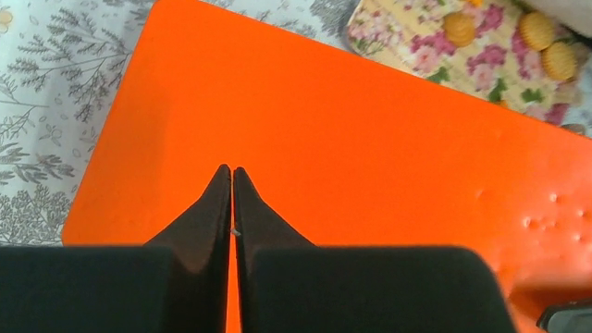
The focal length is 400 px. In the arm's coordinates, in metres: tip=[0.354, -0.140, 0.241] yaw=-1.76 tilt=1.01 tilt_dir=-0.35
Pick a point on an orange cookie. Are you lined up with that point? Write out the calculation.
Orange cookie: pixel (457, 23)
Going straight down, the gripper lands at: (173, 172)
Offset right in the image ≈ 0.322 m
Offset up in the image ≈ 0.173 m
Image right, in the arm's axes = (cos(yaw), sin(yaw)) = (cos(-1.76), sin(-1.76)) = (-0.188, -0.982)
Image up, in the arm's axes = (-sin(yaw), cos(yaw)) = (0.982, -0.188)
Move = offset right × image right + offset up × image up = 0.322 × (-0.188, -0.982) + 0.173 × (0.982, -0.188) = (0.109, -0.349) m
New position = tip + move = (0.354, -0.140) + (0.109, -0.349) = (0.463, -0.489) m
Distance to move = √(0.109² + (-0.349)²) = 0.366 m
Lined up (within 0.02 m)? 0.366 ≥ 0.02, so no
